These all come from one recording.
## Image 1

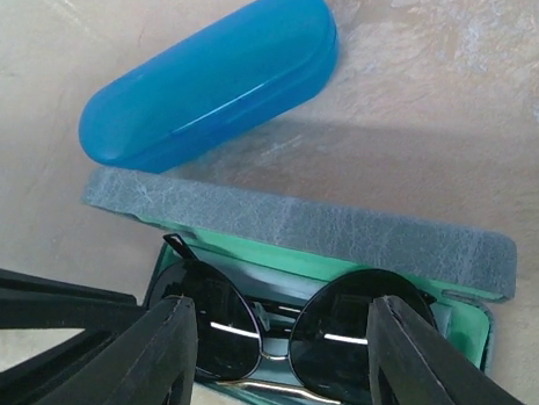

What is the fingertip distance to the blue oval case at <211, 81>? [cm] 16.7 centimetres.
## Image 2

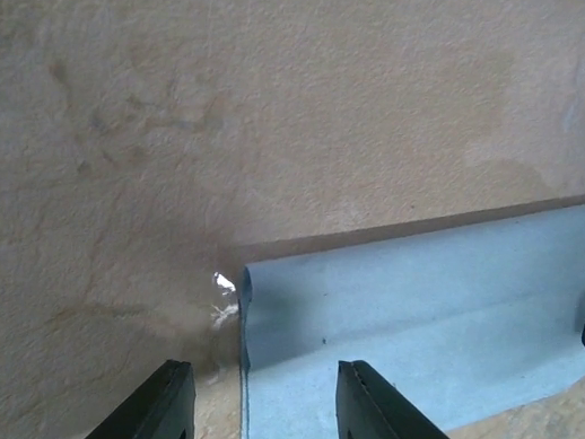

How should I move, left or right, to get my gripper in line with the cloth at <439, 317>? Right.
